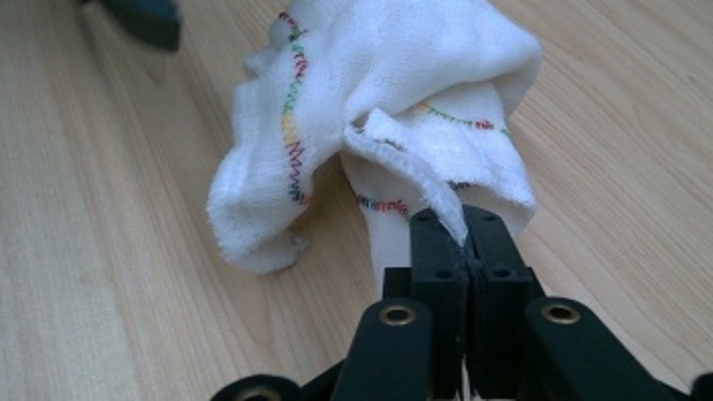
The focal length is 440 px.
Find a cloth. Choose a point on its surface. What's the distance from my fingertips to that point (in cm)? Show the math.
Where the fingertips would meet: pixel (451, 236), depth ≈ 11.2 cm
Cloth: pixel (393, 69), depth ≈ 12.6 cm
Forward = object depth - fingertip depth = 12.6 - 11.2 = 1.4 cm
Right of the fingertips ≈ -1.5 cm
Down from the fingertips ≈ -4.7 cm
Straight-line distance = sqrt(forward^2 + right^2 + down^2) = sqrt(1.4^2 + (-1.5)^2 + (-4.7)^2) = 5.1 cm
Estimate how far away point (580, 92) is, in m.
0.258
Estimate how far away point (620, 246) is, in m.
0.198
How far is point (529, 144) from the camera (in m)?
0.226
